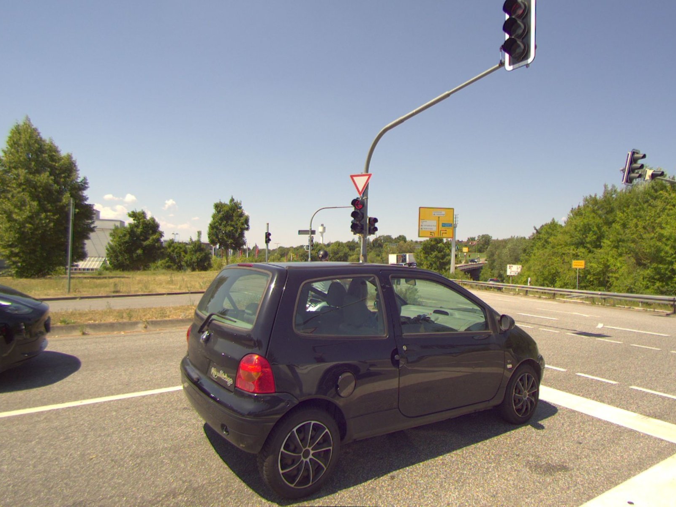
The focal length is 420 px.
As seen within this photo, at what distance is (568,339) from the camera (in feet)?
27.8

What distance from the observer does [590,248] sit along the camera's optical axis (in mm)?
39038

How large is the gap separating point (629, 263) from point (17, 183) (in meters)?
41.7

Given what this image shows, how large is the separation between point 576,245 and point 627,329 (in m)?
34.5

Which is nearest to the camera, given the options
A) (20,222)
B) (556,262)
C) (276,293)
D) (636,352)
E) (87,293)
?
(276,293)

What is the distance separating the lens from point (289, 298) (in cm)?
263

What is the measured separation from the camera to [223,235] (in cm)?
4354

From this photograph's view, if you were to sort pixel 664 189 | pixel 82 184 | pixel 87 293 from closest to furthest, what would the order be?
1. pixel 87 293
2. pixel 82 184
3. pixel 664 189

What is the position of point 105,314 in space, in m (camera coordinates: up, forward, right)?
(-1.13, 7.93, -4.44)

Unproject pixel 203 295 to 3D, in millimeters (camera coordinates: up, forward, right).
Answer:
(-319, 3271, -1057)

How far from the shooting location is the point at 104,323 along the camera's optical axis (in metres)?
7.42

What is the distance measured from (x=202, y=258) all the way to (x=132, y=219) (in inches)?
511

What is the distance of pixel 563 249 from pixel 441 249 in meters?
18.4

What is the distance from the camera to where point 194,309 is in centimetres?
331

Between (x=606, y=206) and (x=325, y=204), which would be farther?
(x=606, y=206)

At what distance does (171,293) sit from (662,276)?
31109 millimetres

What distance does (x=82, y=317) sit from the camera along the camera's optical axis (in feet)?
24.8

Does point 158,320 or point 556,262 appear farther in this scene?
point 556,262

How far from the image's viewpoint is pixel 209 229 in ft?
145

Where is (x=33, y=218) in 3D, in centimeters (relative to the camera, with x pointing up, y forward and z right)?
(174, 2133, -1565)

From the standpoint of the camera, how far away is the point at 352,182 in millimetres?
14331

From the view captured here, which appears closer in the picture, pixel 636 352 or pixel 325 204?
pixel 636 352

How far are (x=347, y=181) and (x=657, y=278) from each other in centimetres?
2581
